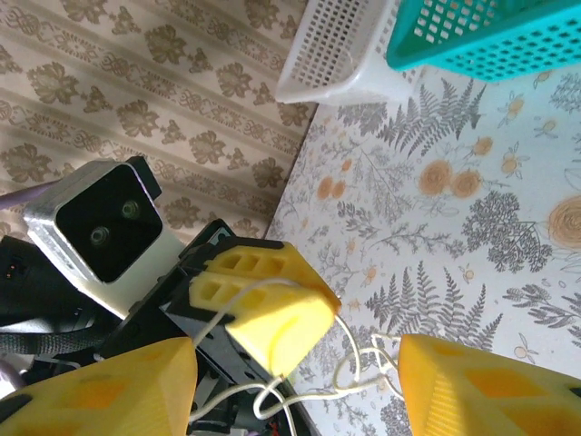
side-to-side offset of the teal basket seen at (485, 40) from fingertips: 134 mm right
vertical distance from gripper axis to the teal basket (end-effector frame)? 80 mm up
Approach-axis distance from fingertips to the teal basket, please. 202 mm
